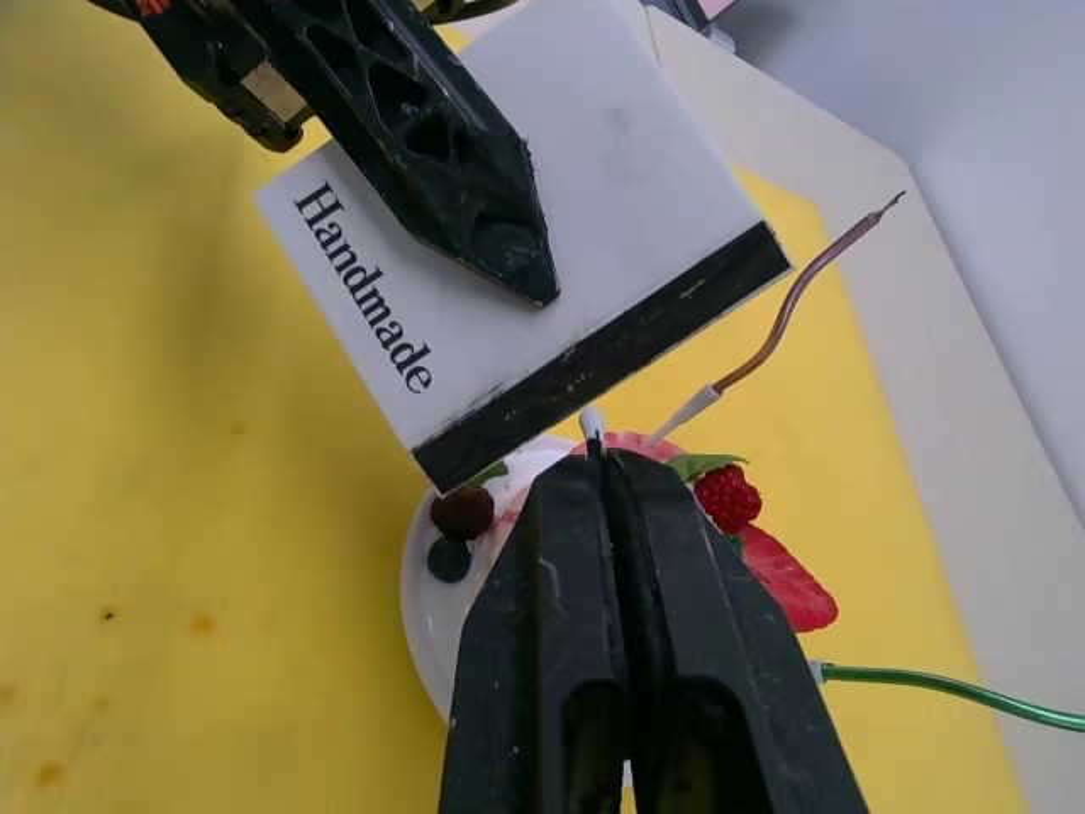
Q1. If you index the photo as a matrix with rows counted from the top, does the strawberry at pixel (807, 606) sit in an earlier row than the black strip?
Options: yes | no
A1. no

Q2. If a gradient fades the image to black at its bottom edge, which of the strawberry at pixel (807, 606) or the black strip would be dimmed more?
Options: the black strip | the strawberry
A2. the strawberry

Q3. Moving sideways, through which edge could the black strip leave the frame after the shorter trip: right or left?
Options: left | right
A3. right

Q4. Suppose the black strip gets nudged to the right in the picture; would it end up more centred?
Options: yes | no
A4. no

